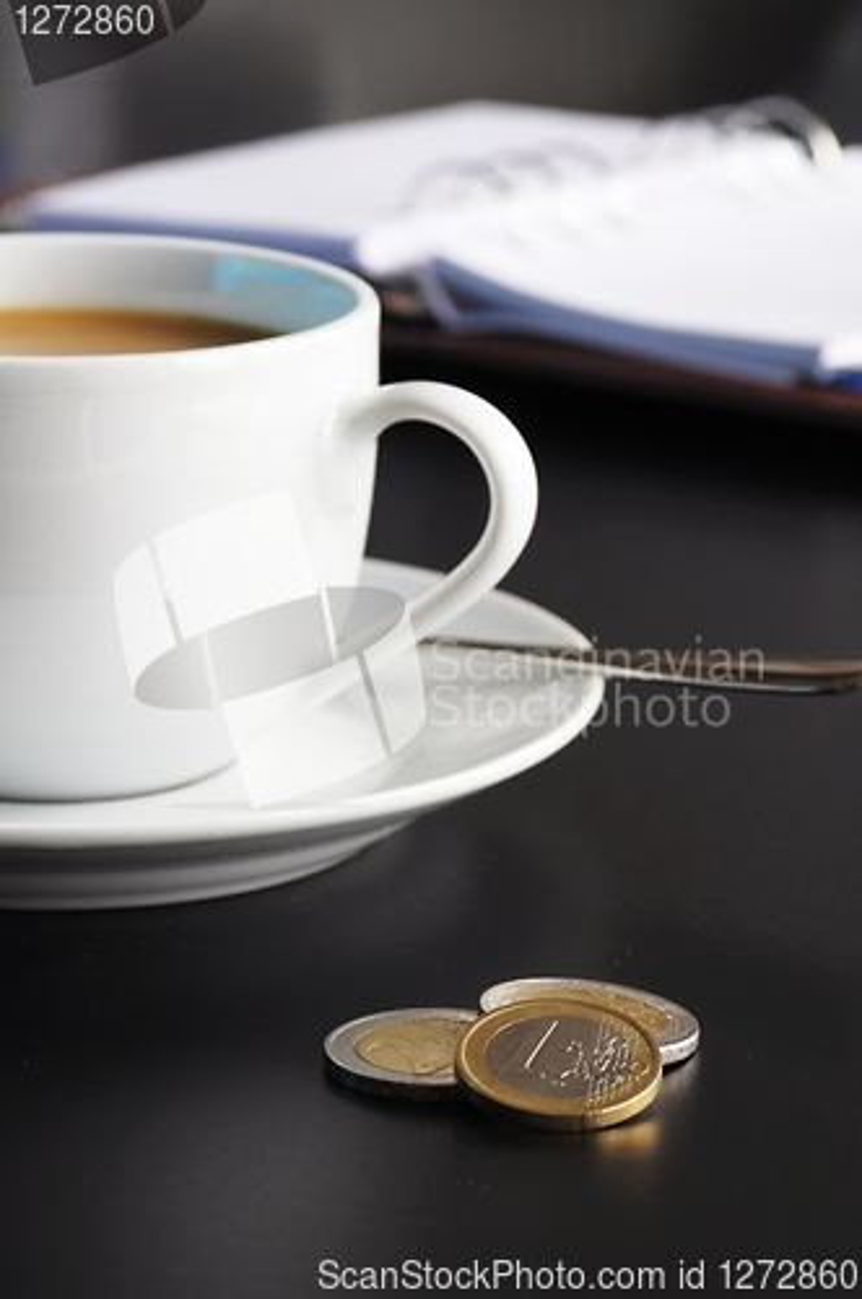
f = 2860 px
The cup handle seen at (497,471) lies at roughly 0.39m from the camera.
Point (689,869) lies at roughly 0.38m from the camera.
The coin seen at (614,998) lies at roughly 0.34m from the camera.
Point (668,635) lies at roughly 0.47m from the camera.
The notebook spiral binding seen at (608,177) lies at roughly 0.70m from the camera.
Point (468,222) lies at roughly 0.66m from the camera.
